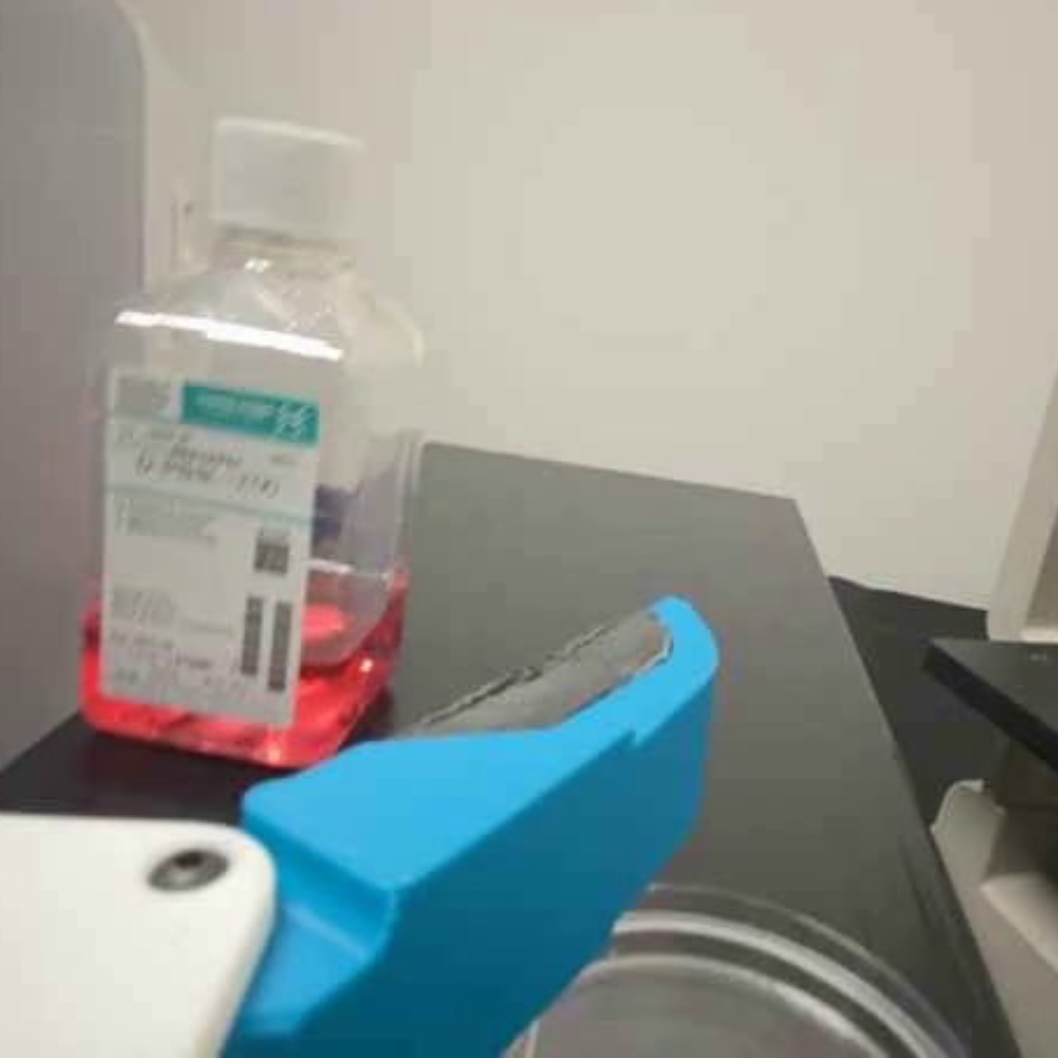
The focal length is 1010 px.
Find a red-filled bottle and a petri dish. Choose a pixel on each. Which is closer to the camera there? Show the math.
Red-filled bottle: at (259, 434), depth ≈ 26.6 cm
Petri dish: at (704, 970), depth ≈ 21.4 cm
Depths: 21.4 < 26.6
Closer to the camera: petri dish
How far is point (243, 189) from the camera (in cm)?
26.4
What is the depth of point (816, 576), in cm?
54.9
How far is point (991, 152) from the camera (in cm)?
105.1
